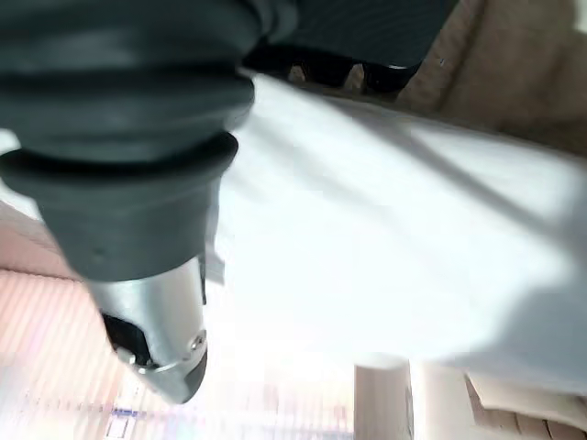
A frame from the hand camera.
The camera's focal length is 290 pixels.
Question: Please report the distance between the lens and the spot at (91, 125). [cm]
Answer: 10.8 cm

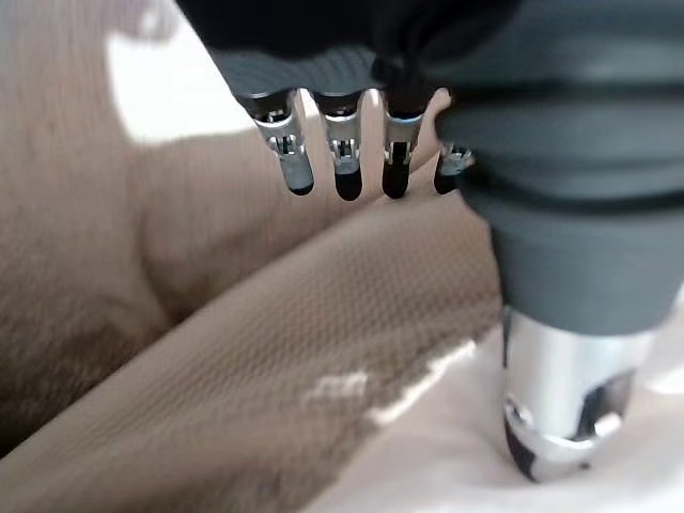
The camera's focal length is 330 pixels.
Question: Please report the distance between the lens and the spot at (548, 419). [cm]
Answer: 8.7 cm

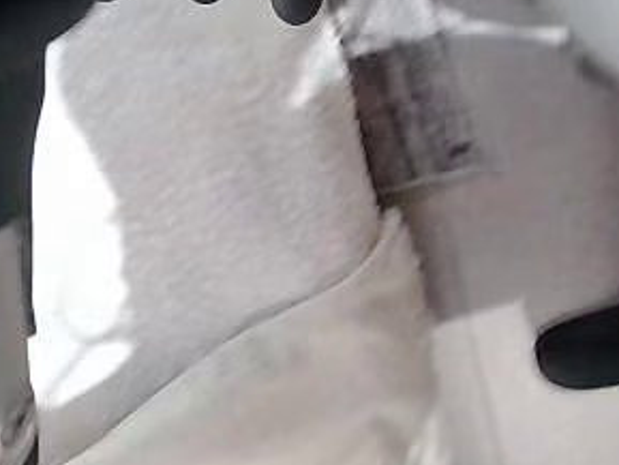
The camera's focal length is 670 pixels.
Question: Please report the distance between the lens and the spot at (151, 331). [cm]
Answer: 40.4 cm

